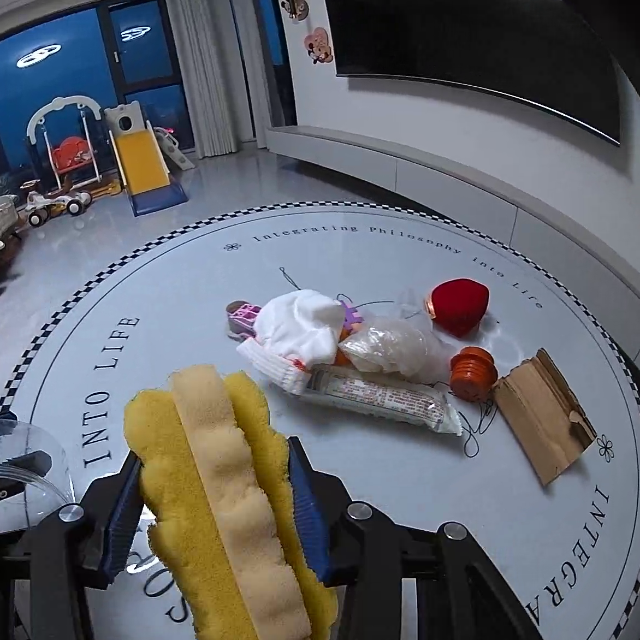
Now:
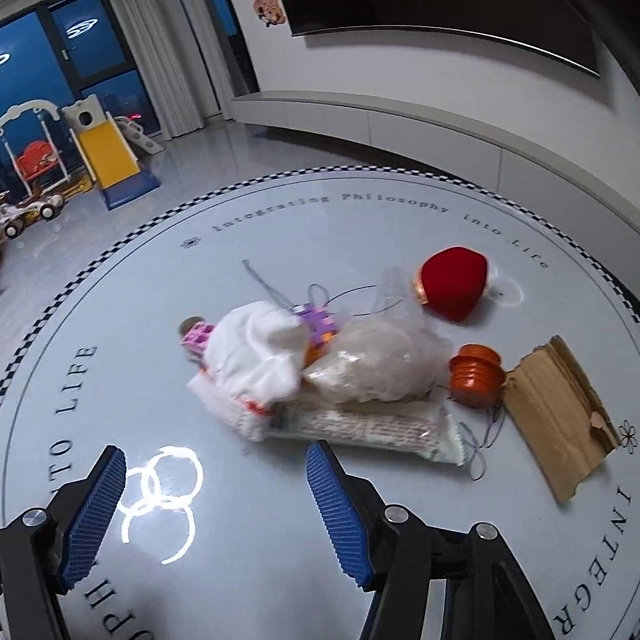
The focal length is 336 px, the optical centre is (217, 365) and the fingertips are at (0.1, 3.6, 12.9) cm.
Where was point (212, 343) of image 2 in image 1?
[261, 317]
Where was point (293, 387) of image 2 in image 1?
[331, 353]
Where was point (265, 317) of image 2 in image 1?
[310, 298]
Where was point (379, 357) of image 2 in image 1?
[400, 335]
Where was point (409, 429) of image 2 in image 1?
[419, 400]
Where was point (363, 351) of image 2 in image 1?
[388, 330]
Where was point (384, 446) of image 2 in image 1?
[398, 413]
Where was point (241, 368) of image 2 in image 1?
[288, 335]
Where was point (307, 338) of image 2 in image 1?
[342, 322]
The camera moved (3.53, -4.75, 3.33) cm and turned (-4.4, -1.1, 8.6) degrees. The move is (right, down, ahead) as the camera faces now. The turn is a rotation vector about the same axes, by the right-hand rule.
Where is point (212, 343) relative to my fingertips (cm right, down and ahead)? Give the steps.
Same point in image 1: (261, 317)
Lens distortion: small
Corrected for the turn = (261, 317) rotated by (4.4, 1.1, -8.6) degrees = (258, 284)
Parallax in y = 284 - 343 = -59 px
Pixels from centre = 284 - 365 = -81 px
Depth = (focal length * move down - pixels from centre * move ahead) / parallax = (336 * (-4.75) - (-81) * 3.33) / (-59) = (-1596 - (-269.73)) / (-59) = -1326.27 / (-59) = 22.5 cm
Right of the camera = (x - centre x) * depth / focal length = (212 - 217) * 22.5 / 336 = -0.3 cm
Down from the camera = (y - centre y) * depth / focal length = (343 - 365) * 22.5 / 336 = -1.5 cm
Offset = (right, down, depth) - fingertips = (-0.3, -1.5, 22.5) - (0.1, 3.6, 12.9) = (-0.4, -5.1, 9.6) cm
Is that point where the fingertips would close? no
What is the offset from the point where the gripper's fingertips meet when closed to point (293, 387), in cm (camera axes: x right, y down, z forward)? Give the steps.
Same point in image 1: (331, 353)
Lens distortion: small
Corrected for the turn = (331, 353) rotated by (4.4, 1.1, -8.6) degrees = (334, 309)
Parallax in y = 309 - 387 = -78 px
Pixels from centre = 309 - 365 = -56 px
Depth = (focal length * move down - pixels from centre * move ahead) / parallax = (336 * (-4.75) - (-56) * 3.33) / (-78) = (-1596 - (-186.48)) / (-78) = -1409.52 / (-78) = 18.1 cm
Right of the camera: about 4.2 cm
Down from the camera: about 1.3 cm
Offset = (right, down, depth) - fingertips = (4.2, 1.3, 18.1) - (0.1, 3.6, 12.9) = (4.1, -2.3, 5.2) cm
Is that point where the fingertips would close? no
